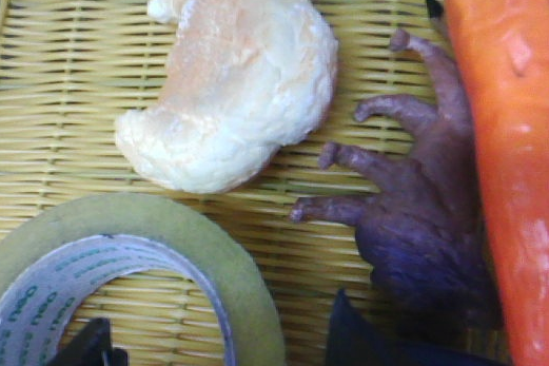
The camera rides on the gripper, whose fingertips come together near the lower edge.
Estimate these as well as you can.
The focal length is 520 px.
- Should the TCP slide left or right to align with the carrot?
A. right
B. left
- A.
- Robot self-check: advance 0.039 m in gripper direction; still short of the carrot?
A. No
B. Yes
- B.
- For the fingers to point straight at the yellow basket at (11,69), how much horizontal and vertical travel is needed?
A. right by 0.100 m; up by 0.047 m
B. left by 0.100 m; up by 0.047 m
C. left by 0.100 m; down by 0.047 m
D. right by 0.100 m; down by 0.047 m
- B.
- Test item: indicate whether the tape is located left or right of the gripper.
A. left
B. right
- A.
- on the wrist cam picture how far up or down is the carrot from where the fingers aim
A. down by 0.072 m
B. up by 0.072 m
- B.
